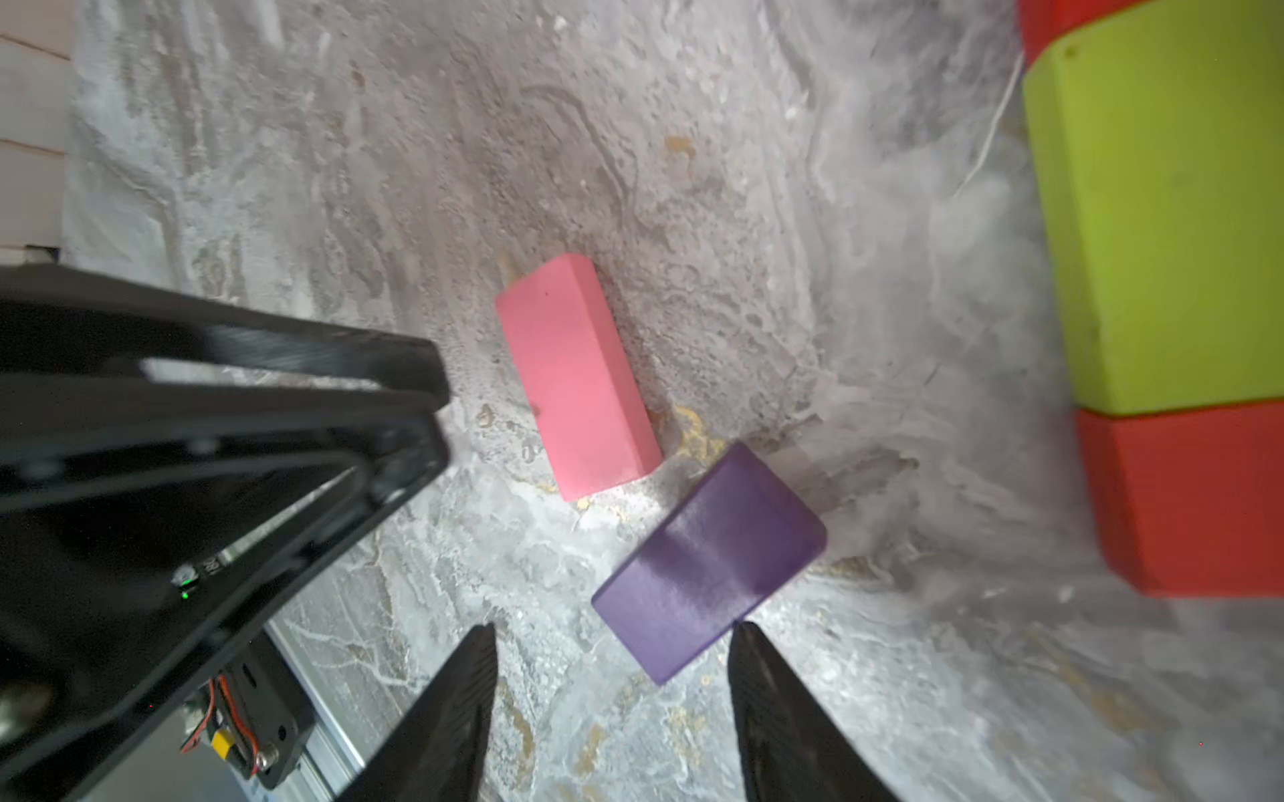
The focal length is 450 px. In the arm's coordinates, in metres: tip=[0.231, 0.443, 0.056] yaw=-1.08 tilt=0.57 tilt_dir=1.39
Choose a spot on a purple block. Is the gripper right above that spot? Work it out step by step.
Purple block: pixel (742, 532)
Where the gripper would land: (663, 591)
Offset right in the picture ≈ 0.020 m
Offset up in the picture ≈ 0.019 m
Picture right, in the arm's axes = (cos(yaw), sin(yaw)) = (cos(-1.08), sin(-1.08)) = (0.471, -0.882)
Picture up, in the arm's axes = (-sin(yaw), cos(yaw)) = (0.882, 0.471)
Move = offset right × picture right + offset up × picture up = 0.020 × (0.471, -0.882) + 0.019 × (0.882, 0.471) = (0.026, -0.009) m
New position = tip + move = (0.231, 0.443) + (0.026, -0.009) = (0.257, 0.434) m
Length of the move = √(0.026² + (-0.009)²) = 0.028 m
Lined up (within 0.02 m)? 0.028 ≥ 0.02, so no
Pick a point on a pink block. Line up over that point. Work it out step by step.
Pink block: pixel (555, 313)
Where the gripper would land: (663, 591)
Offset right in the picture ≈ -0.032 m
Offset up in the picture ≈ 0.068 m
Picture right, in the arm's axes = (cos(yaw), sin(yaw)) = (cos(-1.08), sin(-1.08)) = (0.471, -0.882)
Picture up, in the arm's axes = (-sin(yaw), cos(yaw)) = (0.882, 0.471)
Move = offset right × picture right + offset up × picture up = -0.032 × (0.471, -0.882) + 0.068 × (0.882, 0.471) = (0.045, 0.060) m
New position = tip + move = (0.231, 0.443) + (0.045, 0.060) = (0.276, 0.503) m
Length of the move = √(0.045² + 0.060²) = 0.075 m
Lined up before the move (within 0.02 m)? 0.075 ≥ 0.02, so no
